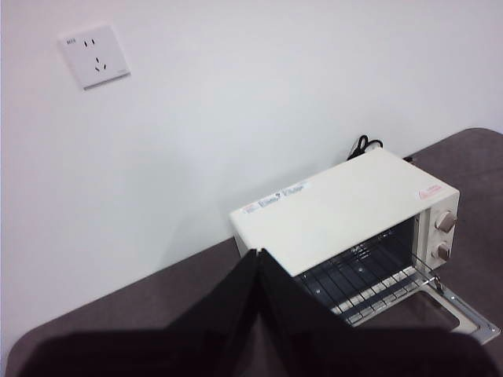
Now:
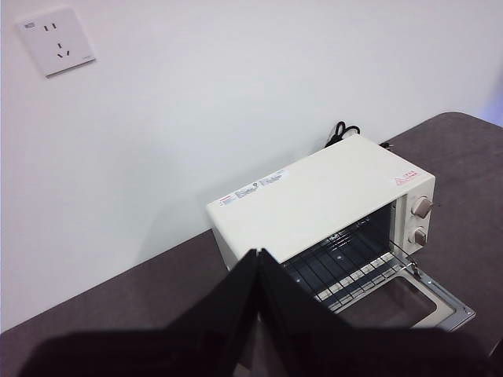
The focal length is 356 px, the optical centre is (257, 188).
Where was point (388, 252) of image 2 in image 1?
[411, 266]
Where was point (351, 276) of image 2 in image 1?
[373, 288]
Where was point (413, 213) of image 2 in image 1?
[437, 227]
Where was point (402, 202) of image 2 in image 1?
[426, 216]
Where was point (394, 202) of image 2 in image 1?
[418, 215]
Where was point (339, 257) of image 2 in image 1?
[360, 269]
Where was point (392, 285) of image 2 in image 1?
[414, 299]
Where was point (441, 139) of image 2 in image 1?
[466, 154]
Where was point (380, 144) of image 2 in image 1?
[404, 158]
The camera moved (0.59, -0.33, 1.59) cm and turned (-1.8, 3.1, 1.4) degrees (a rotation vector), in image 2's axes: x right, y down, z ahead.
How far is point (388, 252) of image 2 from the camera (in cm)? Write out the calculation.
Same point in image 1: (411, 266)
Lens distortion: small
Corrected for the turn = (411, 266) rotated by (1.8, -3.1, -1.4) degrees = (389, 249)
Shift in y = 249 - 252 = -3 px, too small to triangulate
Estimated depth: about 69.9 cm
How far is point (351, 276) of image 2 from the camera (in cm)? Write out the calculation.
Same point in image 1: (373, 288)
Lens distortion: small
Corrected for the turn = (373, 288) rotated by (1.8, -3.1, -1.4) degrees = (353, 272)
Shift in y = 272 - 276 = -4 px, too small to triangulate
Estimated depth: about 67.7 cm
